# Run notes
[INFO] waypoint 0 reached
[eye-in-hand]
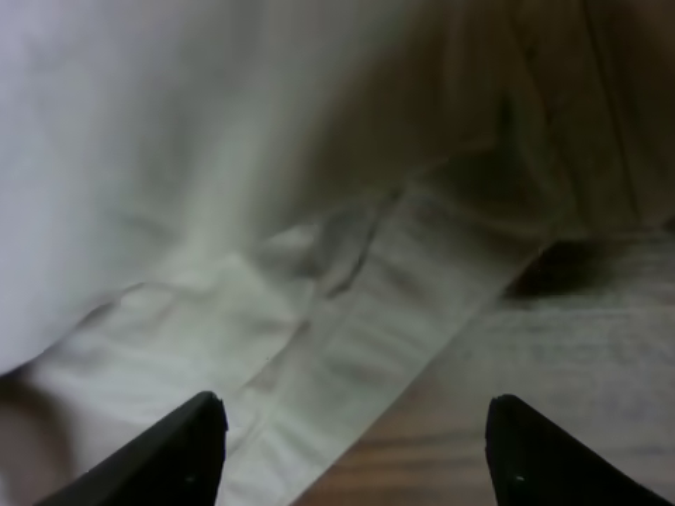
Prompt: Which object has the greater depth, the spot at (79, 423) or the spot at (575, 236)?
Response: That's the spot at (79, 423).

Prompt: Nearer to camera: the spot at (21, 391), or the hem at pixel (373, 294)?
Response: Closer: the hem at pixel (373, 294)

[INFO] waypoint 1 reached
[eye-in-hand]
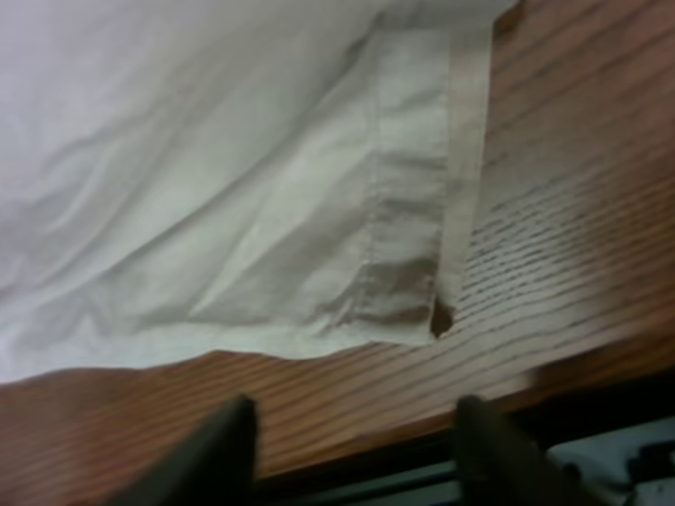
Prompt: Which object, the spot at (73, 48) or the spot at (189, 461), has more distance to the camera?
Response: The spot at (73, 48) is further.

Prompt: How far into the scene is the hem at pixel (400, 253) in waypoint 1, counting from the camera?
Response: The hem at pixel (400, 253) in waypoint 1 sits about 170 millimetres away.

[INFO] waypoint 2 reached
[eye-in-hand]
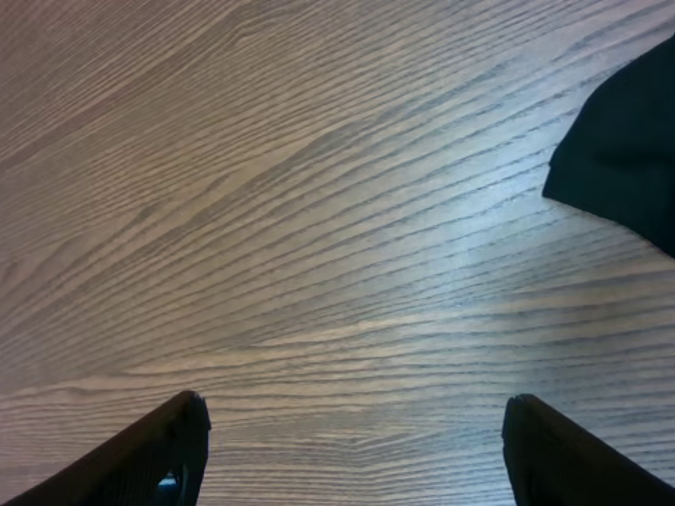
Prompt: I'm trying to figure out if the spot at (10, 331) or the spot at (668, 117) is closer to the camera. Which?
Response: The spot at (668, 117) is in front.

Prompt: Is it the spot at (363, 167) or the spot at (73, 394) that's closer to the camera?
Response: The spot at (363, 167), it seems.

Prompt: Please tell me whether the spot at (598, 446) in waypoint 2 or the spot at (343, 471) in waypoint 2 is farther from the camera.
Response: The spot at (343, 471) in waypoint 2 is further away.

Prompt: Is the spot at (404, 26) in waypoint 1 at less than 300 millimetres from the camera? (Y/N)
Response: Y

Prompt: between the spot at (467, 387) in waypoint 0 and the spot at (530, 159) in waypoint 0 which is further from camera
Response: The farther one is the spot at (467, 387) in waypoint 0.

